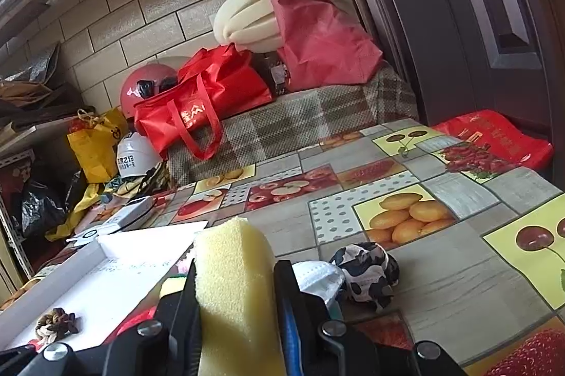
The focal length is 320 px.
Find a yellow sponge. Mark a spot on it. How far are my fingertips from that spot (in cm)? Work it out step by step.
Where the fingertips would meet: pixel (241, 274), depth ≈ 12.9 cm
Yellow sponge: pixel (241, 358), depth ≈ 8.3 cm
Ahead = object depth - fingertip depth = 8.3 - 12.9 = -4.6 cm
Right of the fingertips ≈ 0.0 cm
Down from the fingertips ≈ 1.4 cm
Distance = sqrt(ahead^2 + right^2 + down^2) = sqrt((-4.6)^2 + 0.0^2 + 1.4^2) = 4.8 cm
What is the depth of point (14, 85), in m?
0.91
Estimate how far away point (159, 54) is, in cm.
118.2
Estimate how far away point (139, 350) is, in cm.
6.8
